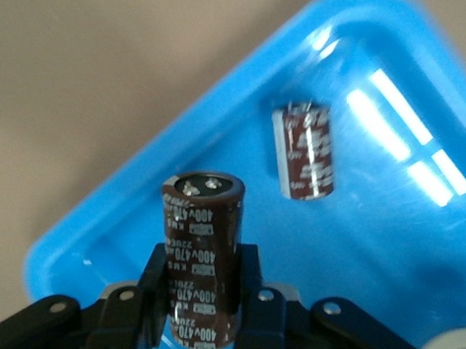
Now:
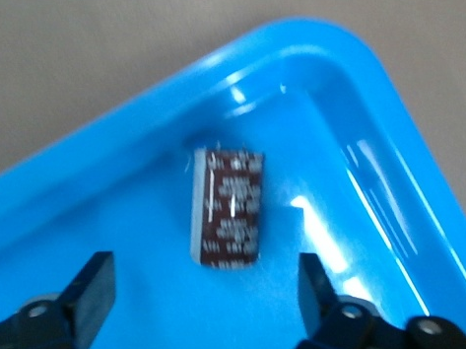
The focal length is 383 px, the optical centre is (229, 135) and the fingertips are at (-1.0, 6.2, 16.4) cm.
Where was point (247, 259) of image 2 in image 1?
[326, 191]
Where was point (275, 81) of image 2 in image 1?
[331, 39]
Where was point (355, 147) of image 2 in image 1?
[406, 78]
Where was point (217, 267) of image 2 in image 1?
[304, 199]
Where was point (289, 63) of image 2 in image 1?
[342, 25]
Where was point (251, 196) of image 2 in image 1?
[323, 144]
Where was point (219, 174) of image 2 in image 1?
[295, 131]
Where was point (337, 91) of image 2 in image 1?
[385, 38]
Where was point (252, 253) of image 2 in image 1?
[329, 185]
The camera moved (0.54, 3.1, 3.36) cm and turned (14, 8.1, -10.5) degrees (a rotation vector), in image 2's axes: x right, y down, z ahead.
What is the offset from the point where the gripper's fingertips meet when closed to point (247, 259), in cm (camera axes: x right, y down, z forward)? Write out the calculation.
Same point in image 1: (326, 191)
Lens distortion: small
Without the rotation = (326, 191) rotated by (-14, -8.1, 10.5) degrees = (254, 302)
Disparity in y = 302 - 259 = 43 px
Pixels from centre = 302 - 135 = 167 px
Depth = (focal length × move down - pixels from centre × move ahead) / disparity = (383 × 3.1 - 167 × 3.36) / 43 = (1187.3 - 561.12) / 43 = 626.18 / 43 = 14.6 cm
Right of the camera = (x - centre x) × depth / focal length = (247 - 229) × 14.6 / 383 = 0.7 cm
Down from the camera = (y - centre y) × depth / focal length = (259 - 135) × 14.6 / 383 = 4.7 cm
Offset = (right, down, depth) - fingertips = (0.7, 4.7, 14.6) - (-1.0, 6.2, 16.4) = (1.7, -1.5, -1.8) cm
Is that point where the fingertips would close? maybe
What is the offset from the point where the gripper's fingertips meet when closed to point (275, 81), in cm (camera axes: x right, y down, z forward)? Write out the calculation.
Same point in image 1: (331, 39)
Lens distortion: small
Without the rotation = (331, 39) rotated by (-14, -8.1, 10.5) degrees = (280, 150)
Disparity in y = 150 - 81 = 69 px
Pixels from centre = 150 - 135 = 15 px
Depth = (focal length × move down - pixels from centre × move ahead) / disparity = (383 × 3.1 - 15 × 3.36) / 69 = (1187.3 - 50.4) / 69 = 1136.9 / 69 = 16.5 cm
Right of the camera = (x - centre x) × depth / focal length = (275 - 229) × 16.5 / 383 = 2.0 cm
Down from the camera = (y - centre y) × depth / focal length = (81 - 135) × 16.5 / 383 = -2.3 cm
Offset = (right, down, depth) - fingertips = (2.0, -2.3, 16.5) - (-1.0, 6.2, 16.4) = (3.0, -8.5, 0.1) cm
Is that point where the fingertips would close? no
